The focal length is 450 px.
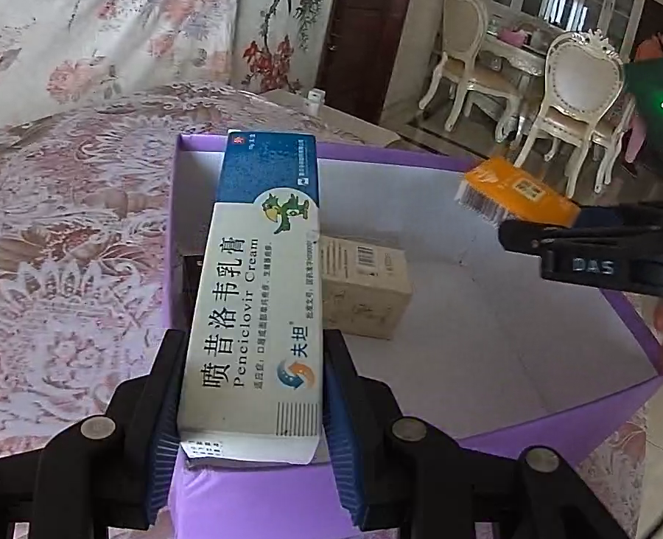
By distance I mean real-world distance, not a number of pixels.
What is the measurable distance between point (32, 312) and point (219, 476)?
0.783ft

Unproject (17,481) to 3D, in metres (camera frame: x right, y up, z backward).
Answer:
(-0.053, -0.040, -0.061)

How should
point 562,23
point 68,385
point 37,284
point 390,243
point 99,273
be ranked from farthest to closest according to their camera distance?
point 562,23 → point 390,243 → point 99,273 → point 37,284 → point 68,385

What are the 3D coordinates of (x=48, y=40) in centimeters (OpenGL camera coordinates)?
(-48.3, 39.9, -60.5)

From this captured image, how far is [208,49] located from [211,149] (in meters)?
0.86

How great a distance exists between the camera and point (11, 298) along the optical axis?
11.10 inches

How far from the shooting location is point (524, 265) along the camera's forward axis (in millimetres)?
356

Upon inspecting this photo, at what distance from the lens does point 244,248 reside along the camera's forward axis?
12.4 centimetres

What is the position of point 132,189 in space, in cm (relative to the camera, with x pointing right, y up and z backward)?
(-20.2, 8.0, -42.7)

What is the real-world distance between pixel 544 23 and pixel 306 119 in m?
4.83

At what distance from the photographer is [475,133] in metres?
3.28

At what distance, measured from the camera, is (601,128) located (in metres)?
2.81

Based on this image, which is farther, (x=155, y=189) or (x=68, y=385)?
(x=155, y=189)

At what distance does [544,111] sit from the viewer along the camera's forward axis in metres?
2.57

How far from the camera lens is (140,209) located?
40.5cm

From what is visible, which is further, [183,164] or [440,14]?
[440,14]

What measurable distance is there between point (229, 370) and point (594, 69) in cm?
289.6

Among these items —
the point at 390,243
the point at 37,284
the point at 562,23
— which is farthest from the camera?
the point at 562,23

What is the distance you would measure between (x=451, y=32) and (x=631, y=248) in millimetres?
3266

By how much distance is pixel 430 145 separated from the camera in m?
2.93

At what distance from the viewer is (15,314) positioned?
0.27 metres

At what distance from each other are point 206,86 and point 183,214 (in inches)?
18.70

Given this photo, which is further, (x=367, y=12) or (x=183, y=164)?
(x=367, y=12)
